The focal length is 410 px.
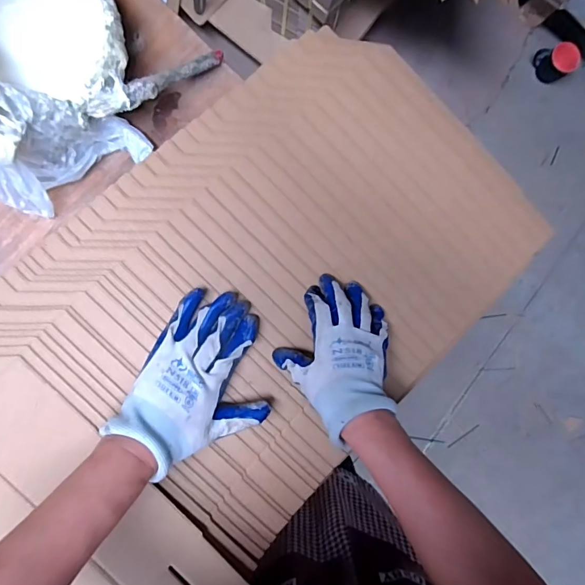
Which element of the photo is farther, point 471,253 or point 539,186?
point 539,186

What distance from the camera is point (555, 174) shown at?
135.6 cm

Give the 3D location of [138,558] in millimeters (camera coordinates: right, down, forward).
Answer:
(-161, 280, 424)

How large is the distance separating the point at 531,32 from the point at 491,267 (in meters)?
1.23

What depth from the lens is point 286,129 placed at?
49.1 centimetres

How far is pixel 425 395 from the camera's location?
1342 mm

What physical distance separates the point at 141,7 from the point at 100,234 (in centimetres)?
28.1

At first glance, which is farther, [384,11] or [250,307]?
[384,11]

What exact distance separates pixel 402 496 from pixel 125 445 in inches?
10.00

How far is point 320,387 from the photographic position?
40.0cm

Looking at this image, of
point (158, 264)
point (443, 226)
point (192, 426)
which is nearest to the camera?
point (192, 426)

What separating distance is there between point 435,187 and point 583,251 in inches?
43.88

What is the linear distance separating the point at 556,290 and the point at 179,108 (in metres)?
1.33

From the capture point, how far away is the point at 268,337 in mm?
474

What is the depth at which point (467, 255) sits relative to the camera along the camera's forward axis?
0.52 meters

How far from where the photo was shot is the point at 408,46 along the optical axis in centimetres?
124.2

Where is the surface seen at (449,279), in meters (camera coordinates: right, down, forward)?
(0.200, -0.016, 0.518)

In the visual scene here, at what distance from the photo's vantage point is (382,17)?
1.19 m

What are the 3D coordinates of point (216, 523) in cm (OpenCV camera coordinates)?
(-8.3, 25.2, 44.2)

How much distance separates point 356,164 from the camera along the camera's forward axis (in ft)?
1.64

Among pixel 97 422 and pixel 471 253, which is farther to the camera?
pixel 471 253

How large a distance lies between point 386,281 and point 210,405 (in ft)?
0.84

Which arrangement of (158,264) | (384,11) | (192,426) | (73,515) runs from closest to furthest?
(73,515) < (192,426) < (158,264) < (384,11)
